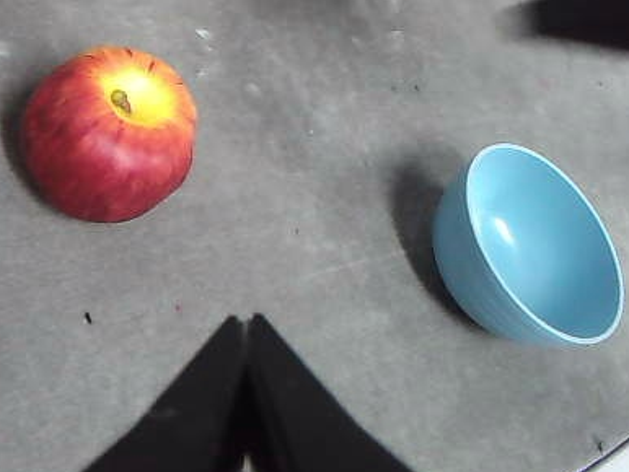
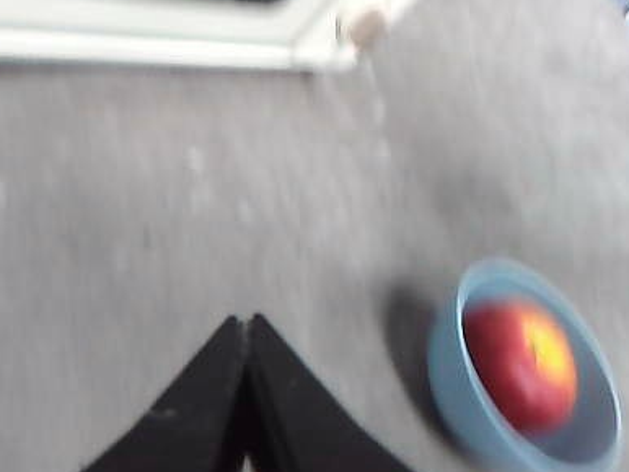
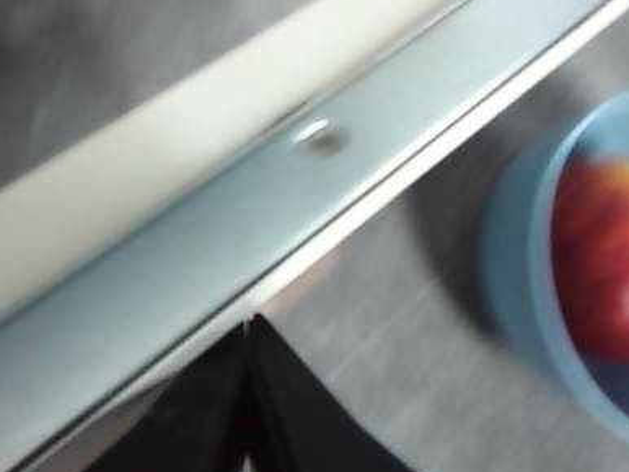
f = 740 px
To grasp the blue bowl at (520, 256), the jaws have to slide right.
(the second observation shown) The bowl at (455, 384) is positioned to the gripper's right.
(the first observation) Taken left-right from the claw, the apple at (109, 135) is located 2 in to the left.
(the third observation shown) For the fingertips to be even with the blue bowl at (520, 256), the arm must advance 5 in.
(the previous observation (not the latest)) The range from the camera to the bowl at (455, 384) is 16 in.
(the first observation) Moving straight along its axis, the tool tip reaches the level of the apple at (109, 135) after 7 in.
